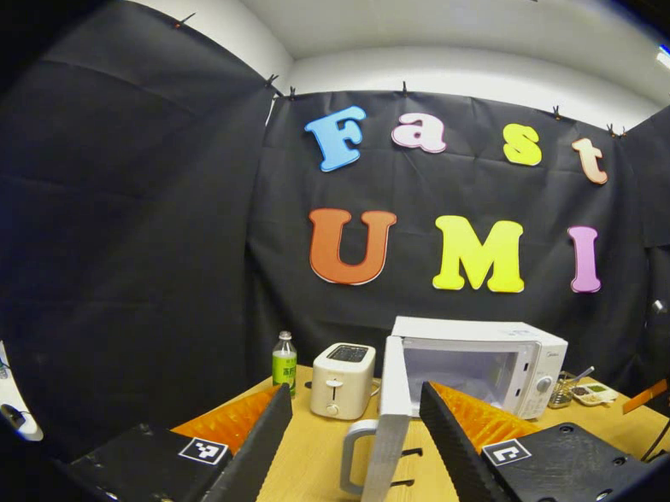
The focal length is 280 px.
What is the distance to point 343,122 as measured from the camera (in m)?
1.038

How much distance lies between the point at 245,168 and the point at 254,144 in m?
0.126

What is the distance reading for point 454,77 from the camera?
105.1cm

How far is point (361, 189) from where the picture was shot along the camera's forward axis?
95.4 centimetres

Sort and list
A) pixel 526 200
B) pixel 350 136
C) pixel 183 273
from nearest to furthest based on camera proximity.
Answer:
pixel 183 273 → pixel 526 200 → pixel 350 136

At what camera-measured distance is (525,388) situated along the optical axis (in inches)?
15.49

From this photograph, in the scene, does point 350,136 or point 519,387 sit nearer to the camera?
point 519,387

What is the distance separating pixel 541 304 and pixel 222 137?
4.187ft

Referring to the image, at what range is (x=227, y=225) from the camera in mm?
848

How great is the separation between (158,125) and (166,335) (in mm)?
699

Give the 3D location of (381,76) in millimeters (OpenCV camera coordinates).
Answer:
(237, -1181, 1290)

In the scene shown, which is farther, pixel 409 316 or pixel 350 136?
pixel 350 136

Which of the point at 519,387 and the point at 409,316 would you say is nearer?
the point at 519,387

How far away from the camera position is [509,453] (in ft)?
0.165

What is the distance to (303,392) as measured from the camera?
0.587 meters

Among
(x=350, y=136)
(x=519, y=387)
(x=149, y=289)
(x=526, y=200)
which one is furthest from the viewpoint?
(x=350, y=136)

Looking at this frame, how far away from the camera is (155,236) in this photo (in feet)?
2.108

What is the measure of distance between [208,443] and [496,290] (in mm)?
921

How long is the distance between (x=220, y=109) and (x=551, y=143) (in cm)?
133.9

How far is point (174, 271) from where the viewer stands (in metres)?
0.688

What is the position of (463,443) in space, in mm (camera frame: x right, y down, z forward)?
(46, 81, 69)

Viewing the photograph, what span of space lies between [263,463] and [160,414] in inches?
32.68

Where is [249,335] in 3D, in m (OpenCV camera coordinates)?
(-0.310, 0.335, 0.902)
